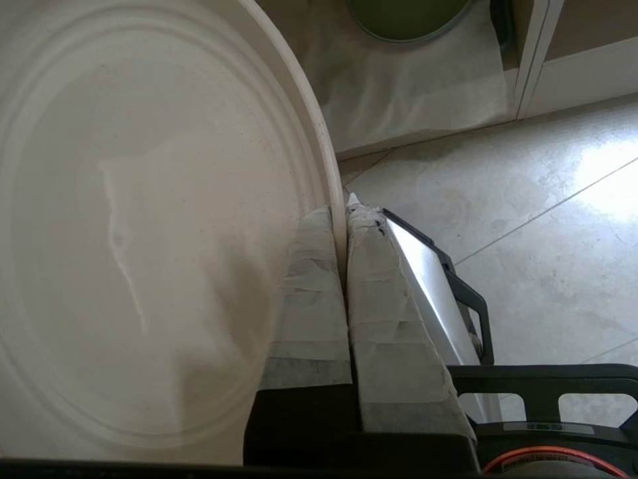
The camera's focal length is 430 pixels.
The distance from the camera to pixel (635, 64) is 26.8in.
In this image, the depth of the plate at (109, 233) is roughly 7.7in.
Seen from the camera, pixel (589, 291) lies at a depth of 38.5in.
